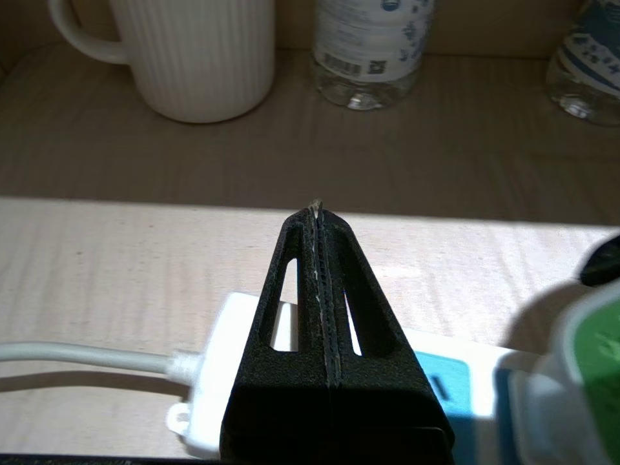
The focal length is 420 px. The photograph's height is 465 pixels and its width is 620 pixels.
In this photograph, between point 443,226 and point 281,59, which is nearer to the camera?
point 443,226

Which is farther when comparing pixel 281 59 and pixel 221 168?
pixel 281 59

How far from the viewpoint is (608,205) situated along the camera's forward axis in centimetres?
26.2

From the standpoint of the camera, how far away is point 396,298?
0.209 m

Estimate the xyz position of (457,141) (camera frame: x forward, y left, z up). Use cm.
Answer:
(28.9, -9.8, 6.1)

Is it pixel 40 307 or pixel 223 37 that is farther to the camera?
pixel 223 37

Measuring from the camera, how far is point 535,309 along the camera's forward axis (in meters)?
0.215

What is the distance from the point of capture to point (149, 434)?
159 mm

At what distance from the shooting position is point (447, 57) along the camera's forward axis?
344mm

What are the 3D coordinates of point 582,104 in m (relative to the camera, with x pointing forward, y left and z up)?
(0.301, -0.186, 0.088)

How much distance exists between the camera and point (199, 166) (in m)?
0.246

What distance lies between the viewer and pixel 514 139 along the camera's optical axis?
29.3 cm

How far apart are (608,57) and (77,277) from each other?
0.334m

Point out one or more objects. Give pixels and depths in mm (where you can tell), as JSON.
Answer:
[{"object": "white cord", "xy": [13, 354]}, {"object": "desk", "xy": [57, 258], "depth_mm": 199}]

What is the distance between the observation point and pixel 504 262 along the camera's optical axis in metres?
0.230

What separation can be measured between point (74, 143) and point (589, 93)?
1.106 feet

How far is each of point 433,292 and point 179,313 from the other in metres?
0.125

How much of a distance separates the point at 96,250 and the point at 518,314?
0.213 m
